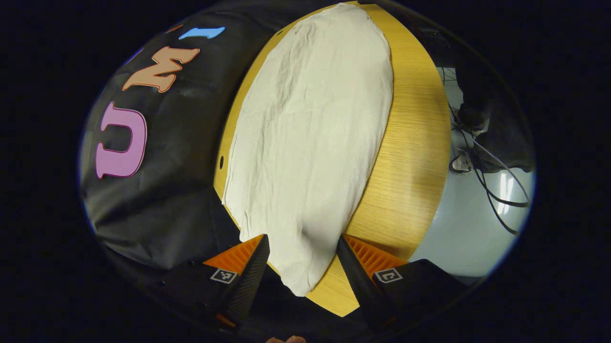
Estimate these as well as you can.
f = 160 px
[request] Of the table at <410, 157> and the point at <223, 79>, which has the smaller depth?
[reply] Depth-wise, of the table at <410, 157> and the point at <223, 79>, the nearer is the table at <410, 157>.
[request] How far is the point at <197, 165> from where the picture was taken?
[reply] The point at <197, 165> is at a depth of 51.5 cm.
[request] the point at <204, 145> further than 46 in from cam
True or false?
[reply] False.
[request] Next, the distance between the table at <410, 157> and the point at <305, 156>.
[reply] The Euclidean distance from the table at <410, 157> to the point at <305, 156> measures 11.0 cm.
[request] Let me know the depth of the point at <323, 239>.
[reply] Along the camera's viewing axis, the point at <323, 239> is 14.2 cm out.
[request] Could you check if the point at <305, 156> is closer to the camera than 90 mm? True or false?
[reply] False.
